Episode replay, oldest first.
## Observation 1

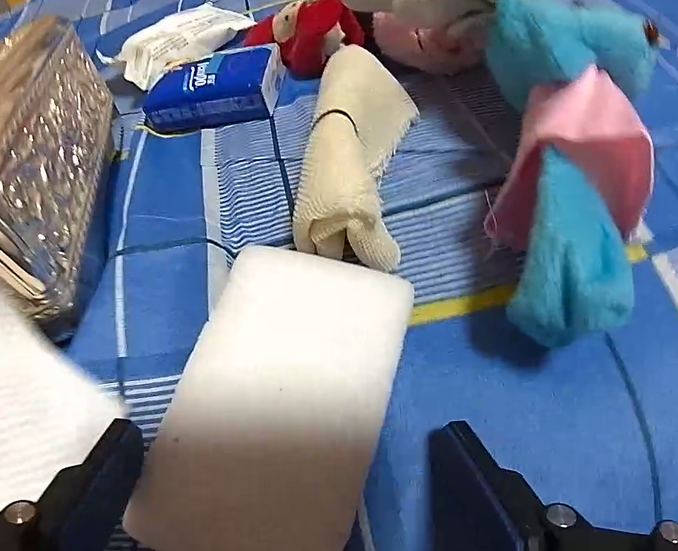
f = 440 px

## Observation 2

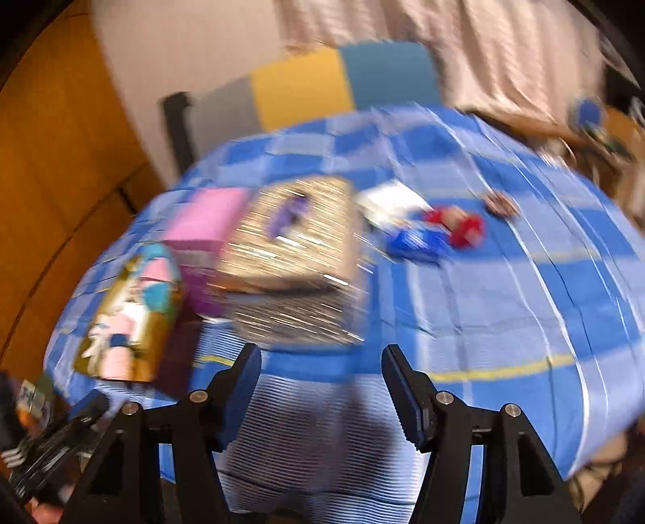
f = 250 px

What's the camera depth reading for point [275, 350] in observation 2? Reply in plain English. Point [275, 350] in observation 2 lies at roughly 0.243 m from the camera.
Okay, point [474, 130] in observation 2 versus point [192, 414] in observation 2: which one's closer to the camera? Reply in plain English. The nearer to the camera, of point [474, 130] in observation 2 and point [192, 414] in observation 2, is point [192, 414] in observation 2.
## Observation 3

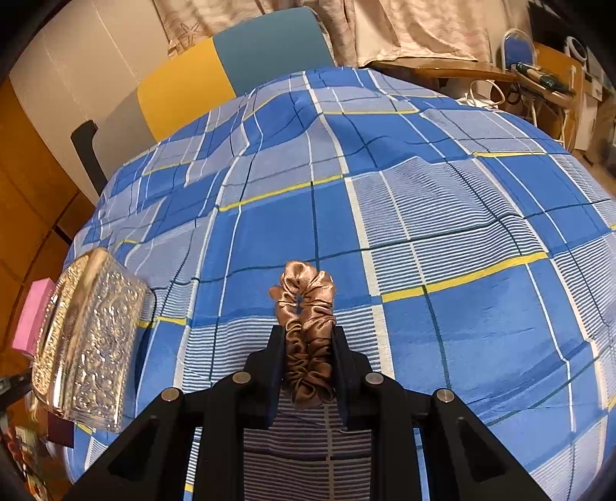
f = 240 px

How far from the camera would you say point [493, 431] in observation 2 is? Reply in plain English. The camera is separated from point [493, 431] in observation 2 by 0.057 m.
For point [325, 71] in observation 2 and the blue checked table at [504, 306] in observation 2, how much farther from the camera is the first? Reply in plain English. Relative to the camera, point [325, 71] in observation 2 is deeper than the blue checked table at [504, 306] in observation 2 by 0.502 m.
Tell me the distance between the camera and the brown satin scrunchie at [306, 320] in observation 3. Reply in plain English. The camera depth at the brown satin scrunchie at [306, 320] in observation 3 is 0.114 m.
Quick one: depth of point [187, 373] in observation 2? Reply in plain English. The camera sees point [187, 373] in observation 2 at a depth of 0.235 m.
